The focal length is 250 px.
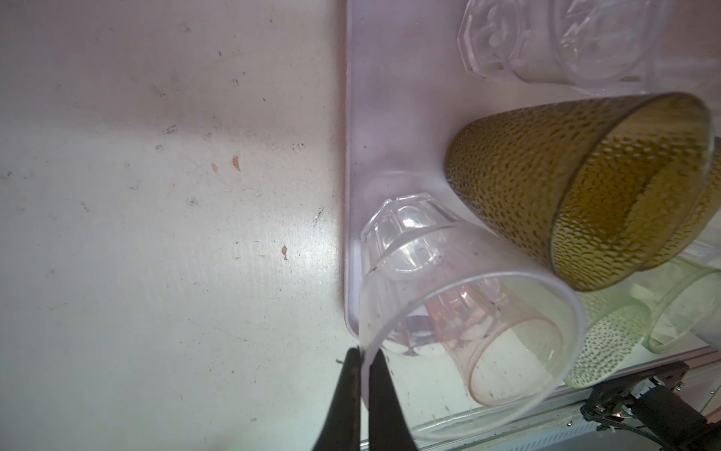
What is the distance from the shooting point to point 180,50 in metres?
0.125

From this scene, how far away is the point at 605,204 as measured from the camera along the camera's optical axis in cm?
13.4

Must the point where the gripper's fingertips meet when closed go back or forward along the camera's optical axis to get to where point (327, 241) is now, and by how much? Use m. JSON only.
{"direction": "forward", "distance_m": 0.089}

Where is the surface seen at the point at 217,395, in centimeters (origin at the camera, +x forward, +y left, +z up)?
(21.2, 12.2, -13.6)

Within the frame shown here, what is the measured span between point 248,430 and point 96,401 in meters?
0.119

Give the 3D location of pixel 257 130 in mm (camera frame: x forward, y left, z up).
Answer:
(146, 60, 50)

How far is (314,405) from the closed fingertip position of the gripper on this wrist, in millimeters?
197

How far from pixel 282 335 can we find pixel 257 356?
2.7 centimetres

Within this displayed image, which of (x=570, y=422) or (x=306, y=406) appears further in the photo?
(x=570, y=422)

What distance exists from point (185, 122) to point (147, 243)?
74 millimetres

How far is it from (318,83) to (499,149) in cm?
10.3

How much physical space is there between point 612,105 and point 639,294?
0.588ft

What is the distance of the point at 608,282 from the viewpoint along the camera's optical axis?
0.115 metres

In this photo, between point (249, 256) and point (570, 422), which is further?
point (570, 422)

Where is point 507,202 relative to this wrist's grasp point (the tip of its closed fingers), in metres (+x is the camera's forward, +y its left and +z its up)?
(0.020, -0.066, 0.059)

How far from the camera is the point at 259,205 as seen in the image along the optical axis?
16.2 cm

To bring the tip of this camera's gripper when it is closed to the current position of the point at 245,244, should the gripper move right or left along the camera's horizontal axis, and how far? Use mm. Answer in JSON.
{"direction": "left", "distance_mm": 77}

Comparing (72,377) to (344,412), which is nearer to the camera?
(344,412)

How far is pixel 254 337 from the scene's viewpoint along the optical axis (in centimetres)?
19.9

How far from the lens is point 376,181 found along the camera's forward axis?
0.566ft

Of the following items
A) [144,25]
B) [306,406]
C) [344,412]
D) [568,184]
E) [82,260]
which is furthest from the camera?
[306,406]

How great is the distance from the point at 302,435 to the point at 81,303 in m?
0.218

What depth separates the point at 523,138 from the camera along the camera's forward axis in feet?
0.364

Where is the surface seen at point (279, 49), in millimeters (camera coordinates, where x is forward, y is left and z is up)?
(134, 44, 86)

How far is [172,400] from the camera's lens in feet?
0.666

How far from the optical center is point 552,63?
172 mm

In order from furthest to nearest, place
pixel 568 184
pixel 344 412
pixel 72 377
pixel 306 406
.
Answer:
pixel 306 406 > pixel 72 377 > pixel 568 184 > pixel 344 412
